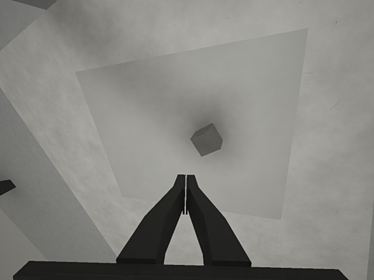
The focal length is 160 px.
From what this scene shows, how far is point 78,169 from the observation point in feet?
1.588

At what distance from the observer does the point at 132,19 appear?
262 millimetres

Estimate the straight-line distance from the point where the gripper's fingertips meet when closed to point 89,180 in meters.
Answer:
0.473

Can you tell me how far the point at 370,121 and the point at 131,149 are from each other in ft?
1.407

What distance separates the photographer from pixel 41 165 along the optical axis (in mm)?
1901

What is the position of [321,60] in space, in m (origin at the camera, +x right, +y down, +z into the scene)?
(0.182, -0.107, 0.213)

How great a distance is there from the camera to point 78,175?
49.8 centimetres

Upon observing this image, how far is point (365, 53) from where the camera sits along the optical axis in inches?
7.80

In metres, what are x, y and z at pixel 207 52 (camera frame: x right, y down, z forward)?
(0.032, -0.138, 0.249)

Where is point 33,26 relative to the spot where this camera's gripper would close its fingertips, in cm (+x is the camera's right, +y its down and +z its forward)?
(-31.2, -27.2, 18.7)

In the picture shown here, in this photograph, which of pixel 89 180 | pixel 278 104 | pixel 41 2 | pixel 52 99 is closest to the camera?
pixel 278 104

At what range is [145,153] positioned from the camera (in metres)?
0.376

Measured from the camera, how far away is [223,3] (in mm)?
219

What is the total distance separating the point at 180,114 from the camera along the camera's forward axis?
1.008ft

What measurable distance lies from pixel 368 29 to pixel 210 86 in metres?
0.199

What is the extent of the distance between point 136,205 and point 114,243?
29.2cm

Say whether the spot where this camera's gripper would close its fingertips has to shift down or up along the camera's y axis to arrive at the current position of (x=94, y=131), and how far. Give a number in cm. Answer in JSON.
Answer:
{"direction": "up", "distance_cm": 6.0}

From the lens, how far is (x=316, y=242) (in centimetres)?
33.7

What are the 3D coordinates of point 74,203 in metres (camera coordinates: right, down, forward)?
(-1.457, 0.821, 2.050)

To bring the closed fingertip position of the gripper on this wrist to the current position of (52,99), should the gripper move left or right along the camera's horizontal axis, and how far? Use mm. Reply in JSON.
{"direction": "left", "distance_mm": 334}

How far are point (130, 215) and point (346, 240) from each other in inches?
20.92

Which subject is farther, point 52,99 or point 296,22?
point 52,99

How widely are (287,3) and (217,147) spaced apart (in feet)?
0.693

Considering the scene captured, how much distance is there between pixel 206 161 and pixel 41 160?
91.97 inches

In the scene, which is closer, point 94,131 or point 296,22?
point 296,22

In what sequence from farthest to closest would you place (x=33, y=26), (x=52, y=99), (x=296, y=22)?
1. (x=52, y=99)
2. (x=33, y=26)
3. (x=296, y=22)

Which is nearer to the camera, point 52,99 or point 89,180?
point 52,99
